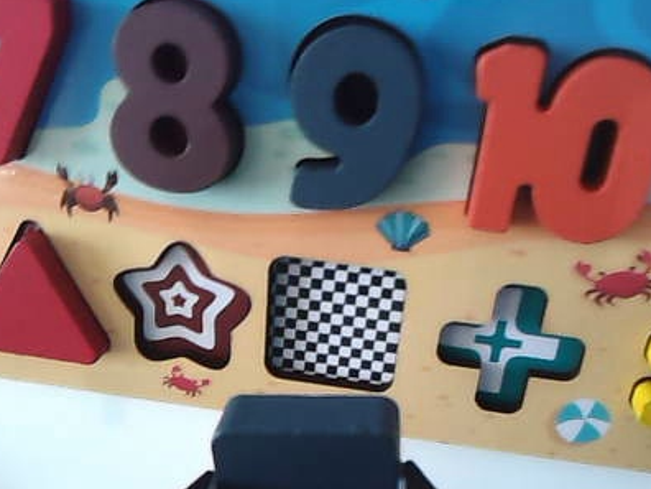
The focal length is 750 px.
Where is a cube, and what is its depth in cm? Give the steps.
Position in the image: (306, 481)
Edge pixels: (216, 485), (398, 485)
Span in the image = 398 - 216 = 182 px
Physical span ~ 2.9 cm
Distance from the camera = focal length * physical span / span in the image = 750 * 2.9 / 182 = 12.0 cm
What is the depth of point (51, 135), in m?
0.177
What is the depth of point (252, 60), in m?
0.163
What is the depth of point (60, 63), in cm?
16.9
